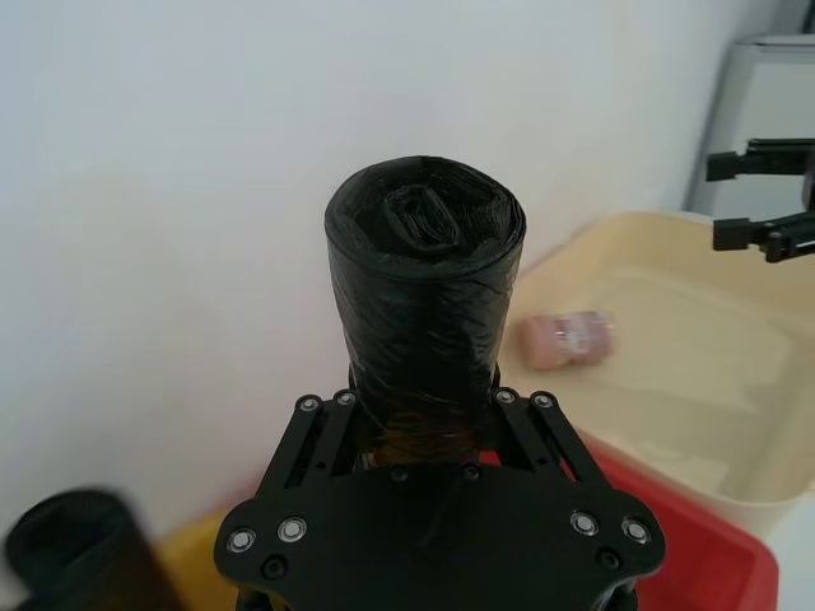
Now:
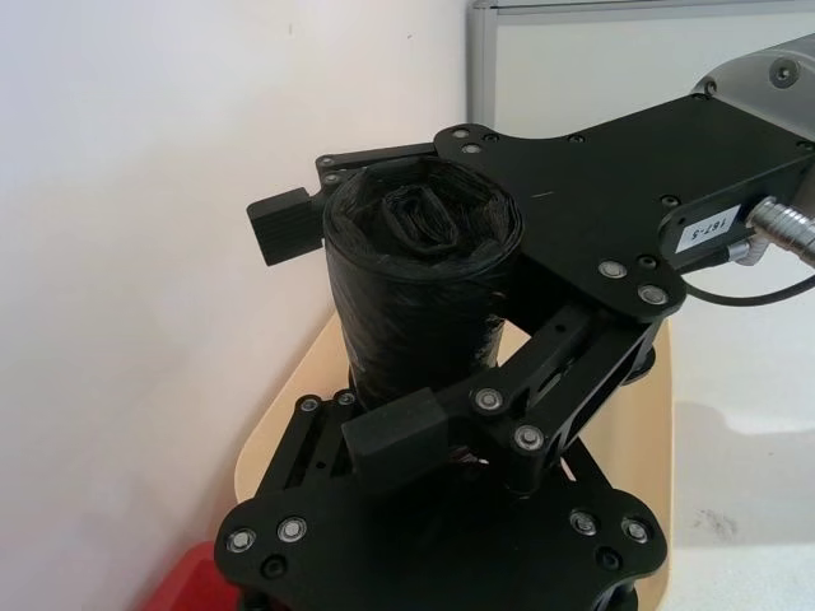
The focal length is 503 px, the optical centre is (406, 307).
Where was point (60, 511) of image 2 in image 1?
hidden
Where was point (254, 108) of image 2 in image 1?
[542, 82]
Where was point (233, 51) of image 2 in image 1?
[542, 39]
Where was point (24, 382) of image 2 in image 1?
hidden
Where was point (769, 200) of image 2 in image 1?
out of view
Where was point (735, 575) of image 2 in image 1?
out of view
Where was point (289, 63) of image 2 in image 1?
[573, 56]
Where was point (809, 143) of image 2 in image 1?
out of view
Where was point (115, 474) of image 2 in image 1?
hidden
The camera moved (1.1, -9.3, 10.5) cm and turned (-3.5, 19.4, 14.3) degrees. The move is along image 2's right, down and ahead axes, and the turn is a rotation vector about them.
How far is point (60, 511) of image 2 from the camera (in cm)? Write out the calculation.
In image 1: hidden, so can't triangulate
Depth ≈ 21.0 cm
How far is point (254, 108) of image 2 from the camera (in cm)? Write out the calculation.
In image 1: (542, 82)
Lens distortion: small
With the camera's turn undone = (542, 82) rotated by (3.5, -19.4, -14.3) degrees = (307, 42)
Parallax in y = 42 - 108 = -66 px
Pixels from centre = 42 - 307 = -265 px
Depth = (focal length × move down - pixels from centre × move ahead) / parallax = (503 × (-9.3) - (-265) × 10.5) / (-66) = (-4677.9 - (-2782.5)) / (-66) = -1895.4 / (-66) = 28.7 cm
